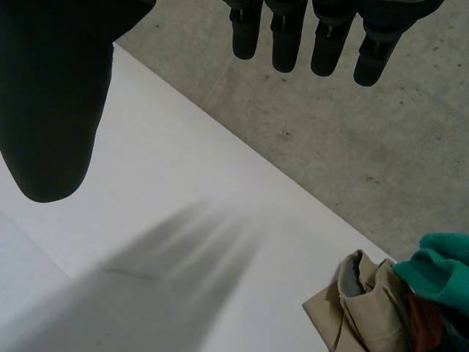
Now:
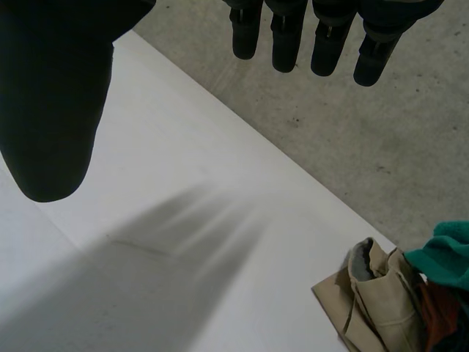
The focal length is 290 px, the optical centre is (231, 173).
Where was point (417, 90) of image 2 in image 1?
[401, 102]
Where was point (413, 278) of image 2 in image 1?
[402, 289]
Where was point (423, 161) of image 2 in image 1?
[410, 171]
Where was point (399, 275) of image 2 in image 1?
[386, 289]
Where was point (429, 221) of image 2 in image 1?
[419, 229]
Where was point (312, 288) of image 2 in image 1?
[303, 304]
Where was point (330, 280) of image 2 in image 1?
[320, 295]
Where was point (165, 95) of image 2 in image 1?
[156, 115]
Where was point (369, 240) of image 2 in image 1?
[359, 252]
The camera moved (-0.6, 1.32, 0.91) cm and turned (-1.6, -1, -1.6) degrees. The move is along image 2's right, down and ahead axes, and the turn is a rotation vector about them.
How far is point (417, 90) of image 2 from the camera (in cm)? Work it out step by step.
In image 1: (401, 102)
Lens distortion: small
Corrected for the turn = (401, 102) rotated by (1.6, 1, 1.6) degrees = (411, 98)
Shift in y = 98 - 90 = 8 px, too small to triangulate
Estimated depth ≈ 54.9 cm
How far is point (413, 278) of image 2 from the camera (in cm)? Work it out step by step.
In image 1: (402, 289)
Lens distortion: small
Corrected for the turn = (402, 289) rotated by (1.6, 1, 1.6) degrees = (404, 286)
Shift in x = 404 - 413 = -9 px, too small to triangulate
Estimated depth ≈ 34.4 cm
